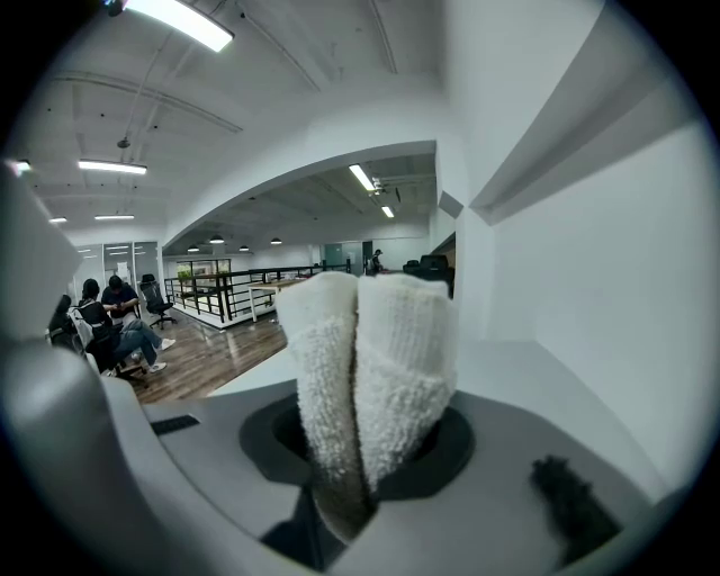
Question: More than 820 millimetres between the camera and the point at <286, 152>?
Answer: Yes

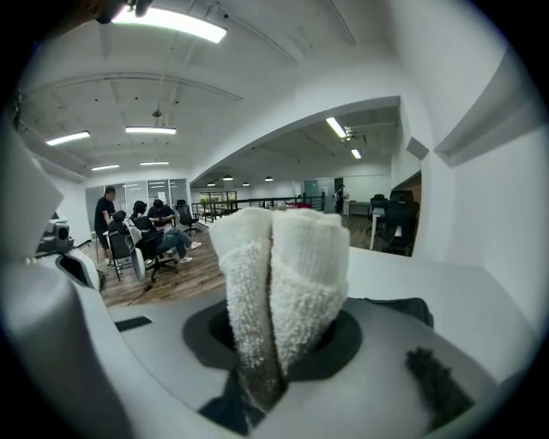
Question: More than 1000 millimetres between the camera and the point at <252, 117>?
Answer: Yes

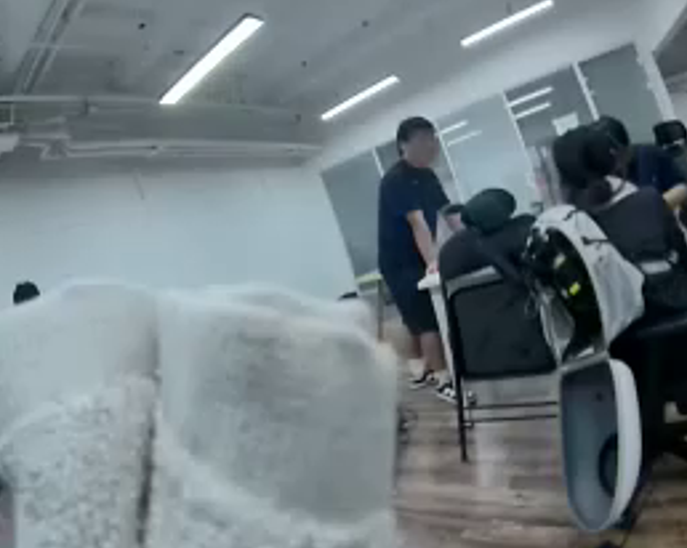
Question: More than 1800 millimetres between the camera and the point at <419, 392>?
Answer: Yes

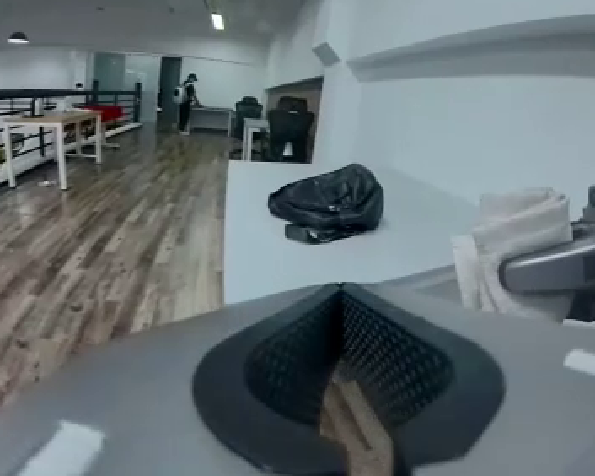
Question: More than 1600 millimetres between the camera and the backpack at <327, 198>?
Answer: No

